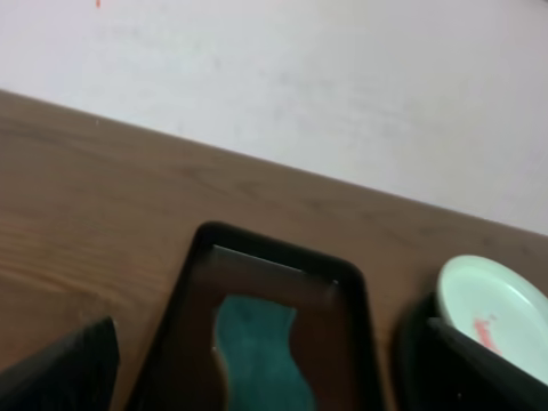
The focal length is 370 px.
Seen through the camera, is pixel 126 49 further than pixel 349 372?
Yes

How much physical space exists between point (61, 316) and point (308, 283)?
24.0cm

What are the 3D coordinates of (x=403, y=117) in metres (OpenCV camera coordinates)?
(0.209, -0.143, 0.602)

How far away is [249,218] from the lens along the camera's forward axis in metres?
0.485

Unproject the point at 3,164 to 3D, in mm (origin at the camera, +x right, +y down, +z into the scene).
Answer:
(-307, -46, 412)

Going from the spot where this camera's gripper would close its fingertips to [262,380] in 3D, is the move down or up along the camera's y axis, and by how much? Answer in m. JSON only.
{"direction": "down", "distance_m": 0.098}

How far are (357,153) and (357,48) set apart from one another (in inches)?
6.72

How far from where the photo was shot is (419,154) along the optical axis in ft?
2.113

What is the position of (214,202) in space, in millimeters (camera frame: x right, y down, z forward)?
(-79, -4, 488)

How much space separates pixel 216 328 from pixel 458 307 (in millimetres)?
291

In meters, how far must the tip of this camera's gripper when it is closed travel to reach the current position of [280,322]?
0.237

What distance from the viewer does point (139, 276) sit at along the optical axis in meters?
0.353

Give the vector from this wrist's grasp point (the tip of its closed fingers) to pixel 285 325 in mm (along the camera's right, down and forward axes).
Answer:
(13, 71, 228)

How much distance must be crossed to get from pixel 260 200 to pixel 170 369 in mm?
284

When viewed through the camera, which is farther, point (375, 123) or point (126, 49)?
point (375, 123)

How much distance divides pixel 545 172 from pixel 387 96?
1.193ft

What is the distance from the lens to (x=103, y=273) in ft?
1.124

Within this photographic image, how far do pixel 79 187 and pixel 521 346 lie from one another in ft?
1.785

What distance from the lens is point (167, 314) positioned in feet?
0.995

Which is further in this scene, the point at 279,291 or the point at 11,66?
the point at 11,66

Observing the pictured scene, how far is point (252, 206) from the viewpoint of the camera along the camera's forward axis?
509mm

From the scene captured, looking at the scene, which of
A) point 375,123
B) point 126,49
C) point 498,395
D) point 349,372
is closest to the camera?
point 498,395

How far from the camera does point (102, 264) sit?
1.150ft

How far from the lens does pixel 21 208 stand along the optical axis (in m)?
0.370

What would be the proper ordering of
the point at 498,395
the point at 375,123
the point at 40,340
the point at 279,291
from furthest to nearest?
the point at 375,123 > the point at 279,291 > the point at 40,340 > the point at 498,395

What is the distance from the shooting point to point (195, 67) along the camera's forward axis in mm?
534

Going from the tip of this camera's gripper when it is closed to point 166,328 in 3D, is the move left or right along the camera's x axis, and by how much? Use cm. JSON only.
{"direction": "left", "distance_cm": 8.6}
